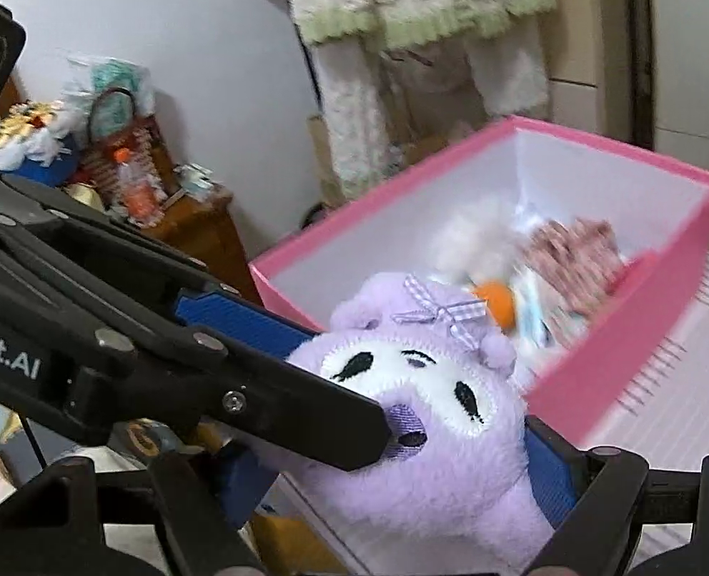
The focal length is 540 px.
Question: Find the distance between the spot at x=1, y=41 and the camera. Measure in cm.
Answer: 13.7 cm

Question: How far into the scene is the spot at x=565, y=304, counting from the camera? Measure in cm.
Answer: 37.7 cm

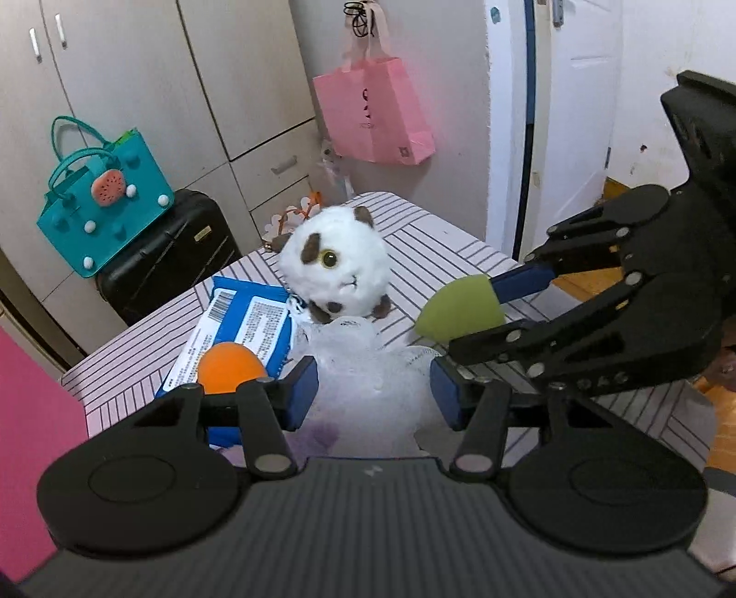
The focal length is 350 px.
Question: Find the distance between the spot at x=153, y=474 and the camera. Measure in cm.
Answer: 4.7 cm

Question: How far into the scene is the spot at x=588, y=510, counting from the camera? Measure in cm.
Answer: 3.8 cm

